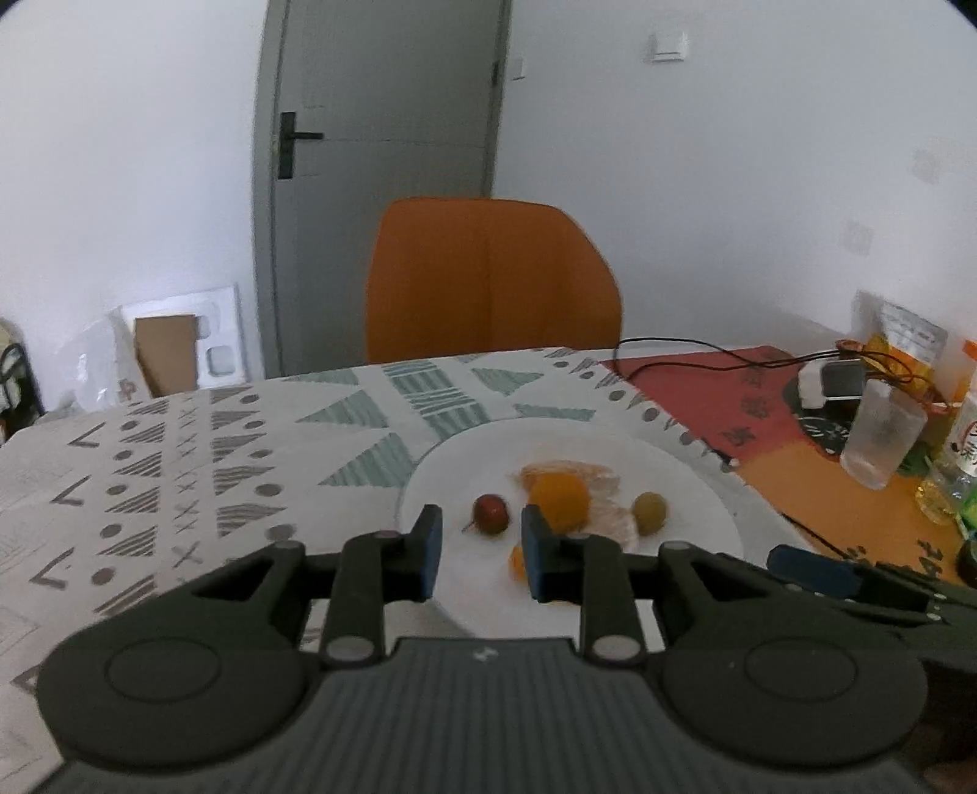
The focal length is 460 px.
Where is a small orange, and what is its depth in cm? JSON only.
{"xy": [561, 497], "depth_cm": 27.1}
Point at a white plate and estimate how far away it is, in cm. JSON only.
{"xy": [476, 591], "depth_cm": 22.8}
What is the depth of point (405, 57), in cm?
122.7
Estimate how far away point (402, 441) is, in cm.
35.5
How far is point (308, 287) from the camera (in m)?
1.503
